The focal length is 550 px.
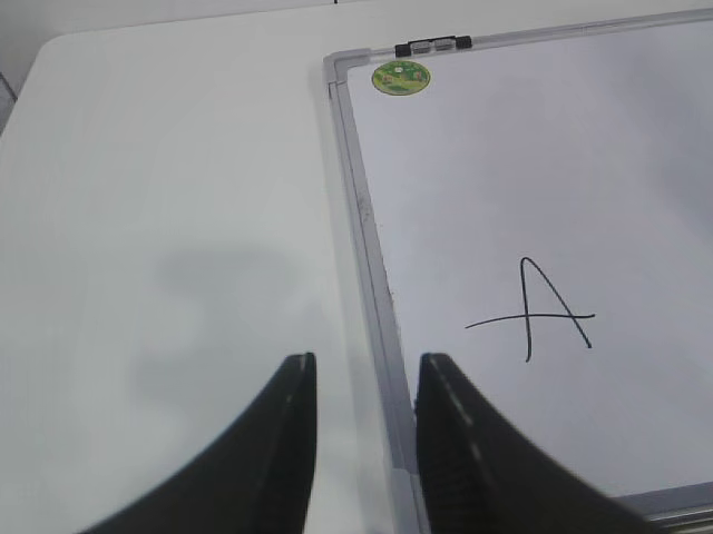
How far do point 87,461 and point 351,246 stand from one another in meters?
0.23

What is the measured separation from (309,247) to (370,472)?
187 millimetres

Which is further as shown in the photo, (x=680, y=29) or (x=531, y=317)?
(x=680, y=29)

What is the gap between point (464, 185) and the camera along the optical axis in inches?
19.03

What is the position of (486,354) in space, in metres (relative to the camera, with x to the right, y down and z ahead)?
(0.089, 0.072, 0.376)

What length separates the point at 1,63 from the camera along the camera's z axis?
2.354ft

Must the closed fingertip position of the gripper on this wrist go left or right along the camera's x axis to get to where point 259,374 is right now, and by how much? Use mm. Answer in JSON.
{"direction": "left", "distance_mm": 69}

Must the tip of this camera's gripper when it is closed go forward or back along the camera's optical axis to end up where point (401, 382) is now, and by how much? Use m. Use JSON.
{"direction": "forward", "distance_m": 0.245}

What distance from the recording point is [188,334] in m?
0.40

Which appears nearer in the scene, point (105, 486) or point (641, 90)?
point (105, 486)

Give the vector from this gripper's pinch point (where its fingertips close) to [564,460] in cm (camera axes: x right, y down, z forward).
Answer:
(12.1, 9.3, 20.7)

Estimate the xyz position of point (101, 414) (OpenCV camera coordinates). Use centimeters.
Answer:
(-16.9, 11.0, 36.6)

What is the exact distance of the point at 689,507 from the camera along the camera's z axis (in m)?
0.31

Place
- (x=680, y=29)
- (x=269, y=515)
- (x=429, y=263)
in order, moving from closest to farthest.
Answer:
(x=269, y=515)
(x=429, y=263)
(x=680, y=29)

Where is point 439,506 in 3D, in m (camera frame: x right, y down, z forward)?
(0.014, 0.045, 0.096)

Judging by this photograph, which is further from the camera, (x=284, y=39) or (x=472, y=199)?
(x=284, y=39)

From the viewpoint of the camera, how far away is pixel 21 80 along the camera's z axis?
70.3 cm

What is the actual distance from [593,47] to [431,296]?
1.272 feet

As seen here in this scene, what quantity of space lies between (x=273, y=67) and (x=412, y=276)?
338 millimetres

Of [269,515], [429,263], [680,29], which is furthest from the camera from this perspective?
[680,29]

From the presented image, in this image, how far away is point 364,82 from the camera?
0.59 m

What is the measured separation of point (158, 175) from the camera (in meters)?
0.52

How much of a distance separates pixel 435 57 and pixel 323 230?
281 millimetres

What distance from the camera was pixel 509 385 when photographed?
1.180 feet

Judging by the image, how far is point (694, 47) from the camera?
1.972ft

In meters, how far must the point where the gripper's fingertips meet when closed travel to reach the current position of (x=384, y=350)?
0.26

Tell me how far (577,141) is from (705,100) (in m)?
0.14
